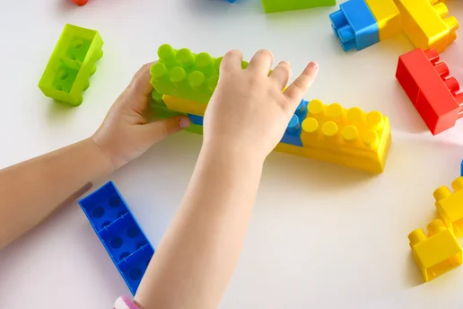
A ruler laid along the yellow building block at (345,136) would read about 6.8 cm.
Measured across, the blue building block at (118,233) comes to 3.1 cm.
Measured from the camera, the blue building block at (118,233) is 77.2 cm away.
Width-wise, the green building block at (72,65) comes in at 3.8 cm.
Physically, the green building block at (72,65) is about 6.5 cm in length.
